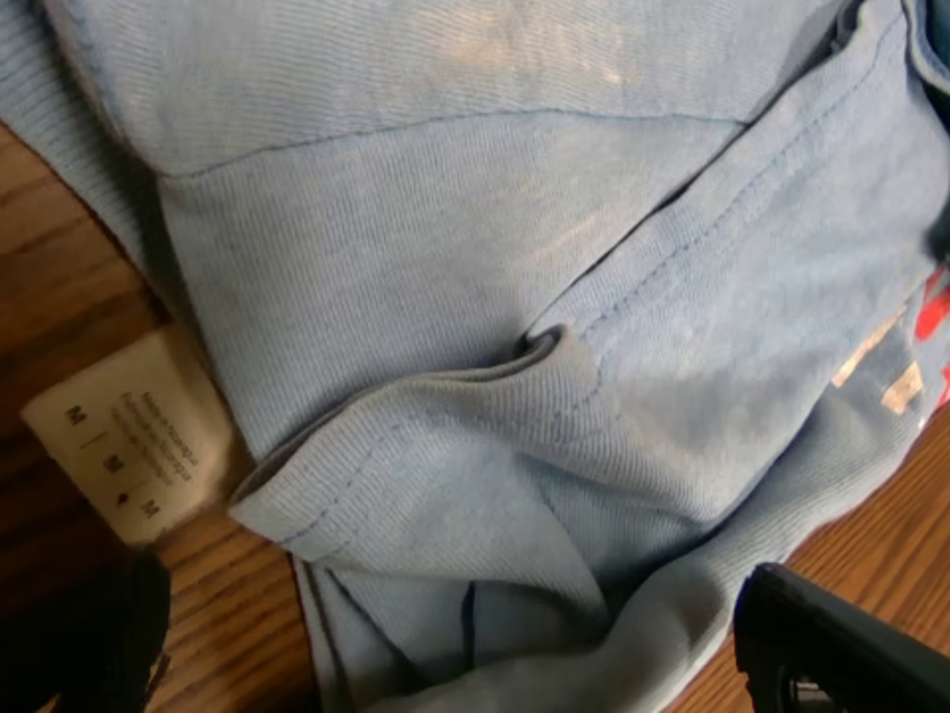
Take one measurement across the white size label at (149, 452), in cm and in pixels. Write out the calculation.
Actual size ≈ 2.7 cm
Endpoints: (95, 362), (189, 519)
Size in pixels = √((189 - 95)² + (519 - 362)²) = 183 px
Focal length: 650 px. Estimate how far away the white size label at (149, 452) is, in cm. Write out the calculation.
Depth = focal length × actual size / size in pixels = 650 × 2.7 / 183 = 9.6 cm
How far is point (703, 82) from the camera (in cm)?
11.9
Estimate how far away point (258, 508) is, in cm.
8.3
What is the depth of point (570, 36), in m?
0.104
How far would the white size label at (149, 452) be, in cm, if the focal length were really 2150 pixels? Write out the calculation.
Depth = focal length × actual size / size in pixels = 2150 × 2.7 / 183 = 31.7 cm
